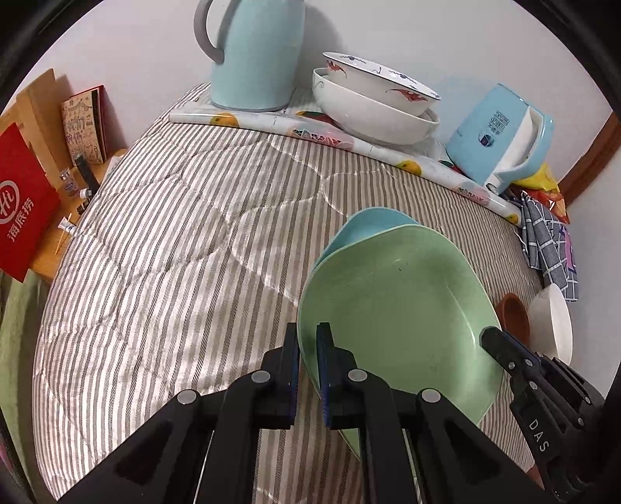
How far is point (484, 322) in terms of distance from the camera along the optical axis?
14.4 cm

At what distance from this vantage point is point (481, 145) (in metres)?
0.28

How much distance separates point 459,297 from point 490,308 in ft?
0.09

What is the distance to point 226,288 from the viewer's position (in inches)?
6.66

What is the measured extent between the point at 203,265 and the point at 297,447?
15.0cm

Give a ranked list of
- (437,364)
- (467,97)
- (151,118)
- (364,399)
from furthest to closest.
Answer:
(151,118) → (467,97) → (437,364) → (364,399)

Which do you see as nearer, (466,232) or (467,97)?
(466,232)

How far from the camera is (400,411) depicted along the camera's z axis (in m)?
0.06

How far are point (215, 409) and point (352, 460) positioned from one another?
0.13m

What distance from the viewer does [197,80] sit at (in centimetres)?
31.3

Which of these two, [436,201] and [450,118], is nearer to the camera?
[436,201]

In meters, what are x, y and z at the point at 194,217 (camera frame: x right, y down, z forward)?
(-0.099, -0.045, 0.190)

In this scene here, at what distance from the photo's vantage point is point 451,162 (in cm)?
34.8

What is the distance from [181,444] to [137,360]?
0.406 feet

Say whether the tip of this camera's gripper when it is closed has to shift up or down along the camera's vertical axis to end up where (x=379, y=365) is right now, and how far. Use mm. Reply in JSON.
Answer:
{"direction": "down", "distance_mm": 29}

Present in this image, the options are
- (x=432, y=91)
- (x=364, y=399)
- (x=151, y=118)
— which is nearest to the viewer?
(x=364, y=399)

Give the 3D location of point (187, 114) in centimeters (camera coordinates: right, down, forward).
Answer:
(-15.6, -20.3, 23.6)

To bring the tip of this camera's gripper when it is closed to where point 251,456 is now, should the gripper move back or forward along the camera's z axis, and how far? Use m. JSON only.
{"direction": "back", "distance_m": 0.084}

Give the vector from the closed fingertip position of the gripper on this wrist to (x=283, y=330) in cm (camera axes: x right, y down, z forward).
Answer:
(-1.6, 0.9, 3.5)

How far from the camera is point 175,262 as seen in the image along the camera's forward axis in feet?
0.55

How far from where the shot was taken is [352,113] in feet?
0.76

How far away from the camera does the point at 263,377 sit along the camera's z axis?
0.251 feet

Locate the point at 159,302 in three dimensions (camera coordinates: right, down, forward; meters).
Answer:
(-0.109, 0.024, 0.152)

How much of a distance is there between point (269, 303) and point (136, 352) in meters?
0.11

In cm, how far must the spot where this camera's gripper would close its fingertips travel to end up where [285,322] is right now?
4.1

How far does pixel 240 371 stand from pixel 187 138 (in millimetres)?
263

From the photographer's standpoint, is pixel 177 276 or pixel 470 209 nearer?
pixel 177 276
